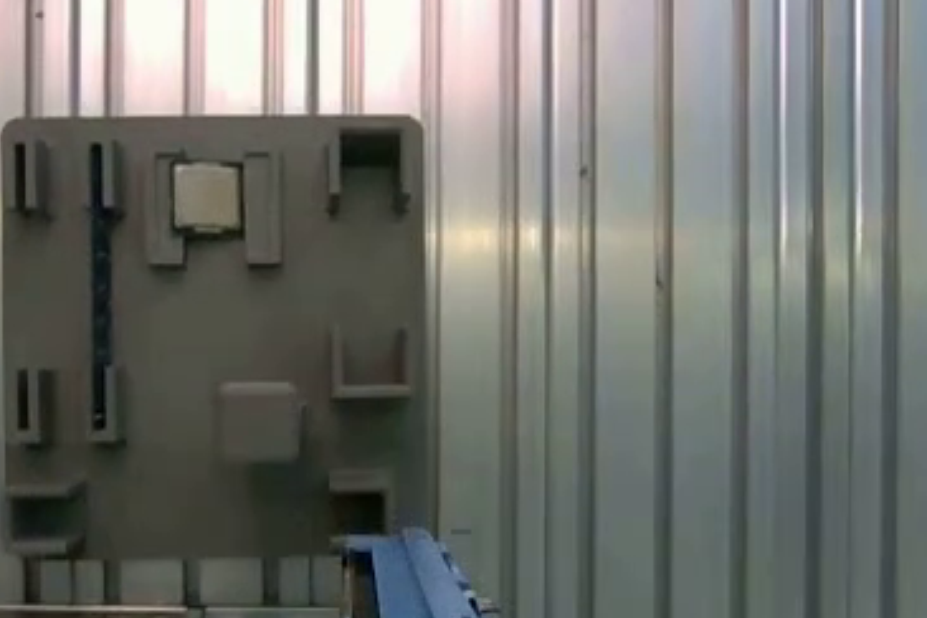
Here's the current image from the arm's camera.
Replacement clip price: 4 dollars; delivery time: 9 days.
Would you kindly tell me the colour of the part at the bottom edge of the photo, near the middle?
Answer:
The part at the bottom edge near the middle is blue.
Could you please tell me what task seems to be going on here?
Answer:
It looks like a robot is doing an assembly or sorting task with computer parts on a fixture.
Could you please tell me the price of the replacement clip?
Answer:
The replacement clip costs 4 dollars.
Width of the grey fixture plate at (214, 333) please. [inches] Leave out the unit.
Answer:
8.1
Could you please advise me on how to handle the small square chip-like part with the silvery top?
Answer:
Please hold it gently by its edges and avoid touching its underside.
